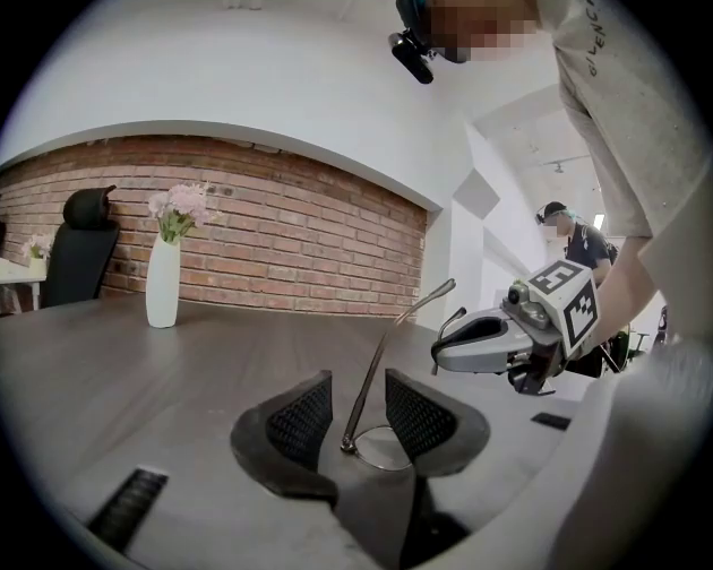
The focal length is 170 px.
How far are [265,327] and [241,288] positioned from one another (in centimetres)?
28.7

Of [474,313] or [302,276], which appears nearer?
[474,313]

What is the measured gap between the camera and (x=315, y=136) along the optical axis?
0.56 meters

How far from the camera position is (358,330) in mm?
538

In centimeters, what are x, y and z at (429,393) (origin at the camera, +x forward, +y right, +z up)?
(6.7, 3.3, -5.0)

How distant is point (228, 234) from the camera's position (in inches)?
22.17

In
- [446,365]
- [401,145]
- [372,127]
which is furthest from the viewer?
[401,145]

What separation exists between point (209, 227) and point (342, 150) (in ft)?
2.05

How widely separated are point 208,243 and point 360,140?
0.79m

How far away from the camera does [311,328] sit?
0.49 meters

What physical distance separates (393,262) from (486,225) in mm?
903

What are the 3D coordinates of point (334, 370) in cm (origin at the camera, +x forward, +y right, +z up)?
(26.6, -3.7, -14.3)

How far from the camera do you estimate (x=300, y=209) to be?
2.258 feet

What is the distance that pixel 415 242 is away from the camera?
3.296 ft

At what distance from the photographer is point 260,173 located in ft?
1.96

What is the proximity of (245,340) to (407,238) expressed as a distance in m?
0.94

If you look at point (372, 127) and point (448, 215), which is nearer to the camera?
point (372, 127)

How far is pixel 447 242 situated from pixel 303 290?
2.651 feet

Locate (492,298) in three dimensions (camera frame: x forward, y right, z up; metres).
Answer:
(1.564, 1.489, -0.146)

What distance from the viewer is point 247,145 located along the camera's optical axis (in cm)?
54.8

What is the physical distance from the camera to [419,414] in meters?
0.07

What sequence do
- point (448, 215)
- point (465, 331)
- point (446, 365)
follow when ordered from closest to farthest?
point (446, 365), point (465, 331), point (448, 215)

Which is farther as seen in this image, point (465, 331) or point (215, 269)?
point (215, 269)
